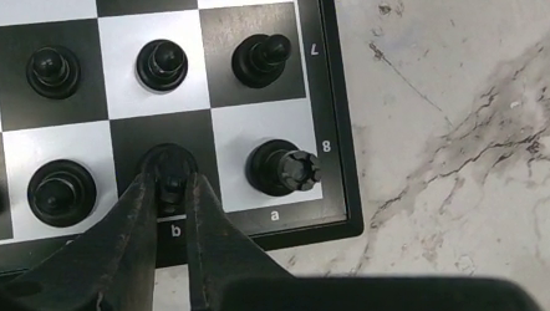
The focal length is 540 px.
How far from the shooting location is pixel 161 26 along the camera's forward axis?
16.2 cm

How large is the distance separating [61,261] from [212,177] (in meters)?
0.085

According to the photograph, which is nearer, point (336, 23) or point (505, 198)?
point (336, 23)

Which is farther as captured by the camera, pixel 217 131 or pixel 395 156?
pixel 395 156

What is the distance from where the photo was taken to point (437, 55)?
0.684 ft

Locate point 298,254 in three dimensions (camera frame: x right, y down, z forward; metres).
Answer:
(0.007, 0.034, 0.194)

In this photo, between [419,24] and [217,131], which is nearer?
[217,131]

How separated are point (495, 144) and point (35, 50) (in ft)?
0.553

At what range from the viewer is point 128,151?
0.525 ft

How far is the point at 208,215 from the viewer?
11.0 centimetres

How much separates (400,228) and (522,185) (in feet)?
0.171

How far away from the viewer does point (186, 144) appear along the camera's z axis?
165mm

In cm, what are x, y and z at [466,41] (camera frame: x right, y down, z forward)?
(7.1, -4.3, 21.2)

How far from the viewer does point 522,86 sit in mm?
219

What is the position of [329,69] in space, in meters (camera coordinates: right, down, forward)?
(0.017, -0.028, 0.179)

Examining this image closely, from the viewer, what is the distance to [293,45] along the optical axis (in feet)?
0.573

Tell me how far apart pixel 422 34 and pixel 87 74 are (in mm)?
123

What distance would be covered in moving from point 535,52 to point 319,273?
12.0 centimetres

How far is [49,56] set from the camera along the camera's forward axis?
0.482 ft

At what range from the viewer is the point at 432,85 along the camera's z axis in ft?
0.682

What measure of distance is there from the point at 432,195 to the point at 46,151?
0.449 feet
